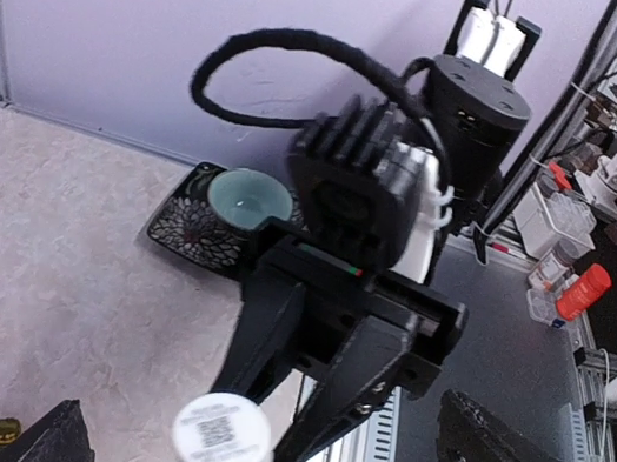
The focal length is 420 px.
Work out how far left or right the white cap at (221, 430) is from the claw.
=> Left 1.0 cm
